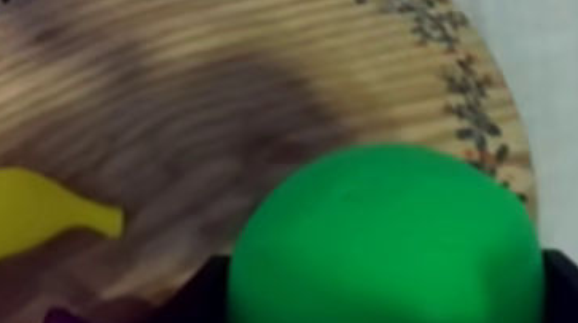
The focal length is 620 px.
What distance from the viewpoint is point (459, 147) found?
10.40 inches

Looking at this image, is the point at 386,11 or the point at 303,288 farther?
the point at 386,11

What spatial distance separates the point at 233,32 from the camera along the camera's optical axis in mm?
242

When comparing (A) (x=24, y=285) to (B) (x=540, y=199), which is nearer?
(A) (x=24, y=285)

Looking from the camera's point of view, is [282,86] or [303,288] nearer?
[303,288]

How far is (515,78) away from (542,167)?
0.154 feet

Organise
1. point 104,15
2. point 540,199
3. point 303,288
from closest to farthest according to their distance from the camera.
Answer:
point 303,288
point 104,15
point 540,199

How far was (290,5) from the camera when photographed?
0.24m

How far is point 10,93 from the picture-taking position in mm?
229

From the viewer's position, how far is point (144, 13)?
233 millimetres

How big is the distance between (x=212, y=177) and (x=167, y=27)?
0.06 m

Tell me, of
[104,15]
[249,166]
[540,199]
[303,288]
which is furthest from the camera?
[540,199]

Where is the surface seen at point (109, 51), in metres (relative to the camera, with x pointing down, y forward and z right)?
(-0.043, 0.234, -0.072)

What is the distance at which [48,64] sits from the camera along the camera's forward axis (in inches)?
9.05

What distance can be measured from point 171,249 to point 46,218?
0.06 metres

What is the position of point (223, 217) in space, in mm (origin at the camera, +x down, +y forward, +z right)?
(23, 257, -27)

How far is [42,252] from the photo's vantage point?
0.811ft

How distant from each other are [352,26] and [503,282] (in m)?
0.16

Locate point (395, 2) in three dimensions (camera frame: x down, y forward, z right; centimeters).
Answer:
(-6.6, 24.6, 4.3)

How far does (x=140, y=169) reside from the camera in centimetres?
24.7

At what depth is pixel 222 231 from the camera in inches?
10.14

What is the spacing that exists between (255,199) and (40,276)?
10.1 centimetres

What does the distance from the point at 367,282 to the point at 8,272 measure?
0.639ft
